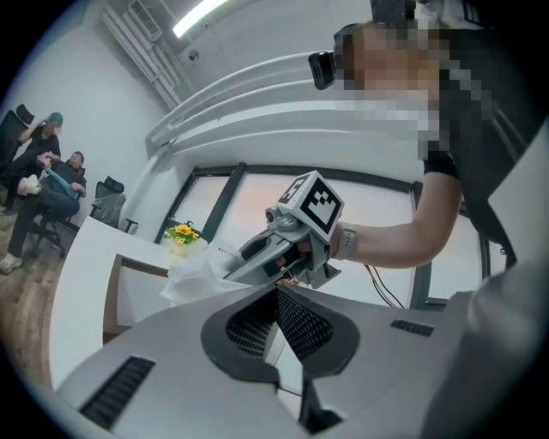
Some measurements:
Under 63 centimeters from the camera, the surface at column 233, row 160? no
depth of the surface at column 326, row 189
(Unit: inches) It's 6.4 inches away.
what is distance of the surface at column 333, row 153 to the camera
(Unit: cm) It's 91.3 centimeters away.
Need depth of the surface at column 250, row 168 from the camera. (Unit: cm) That's 136.4 centimeters.
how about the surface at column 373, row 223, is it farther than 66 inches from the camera no
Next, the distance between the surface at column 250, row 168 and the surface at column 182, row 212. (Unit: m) It's about 1.089 meters.
